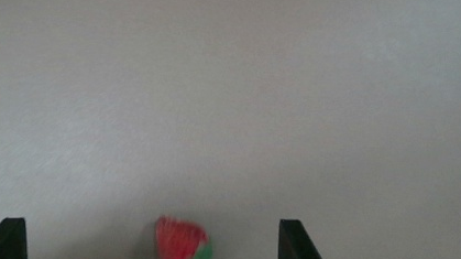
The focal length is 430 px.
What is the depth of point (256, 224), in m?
0.27
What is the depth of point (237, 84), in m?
0.29
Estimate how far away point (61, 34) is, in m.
0.28
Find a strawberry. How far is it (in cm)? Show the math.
Position in the image: (183, 244)
Endpoints: (157, 248), (211, 248)
Apparent span = 211 − 157 = 54 px
Real span ≈ 3.2 cm
Depth = focal length × real span ÷ apparent span = 430 × 3.2 ÷ 54 = 25.5 cm
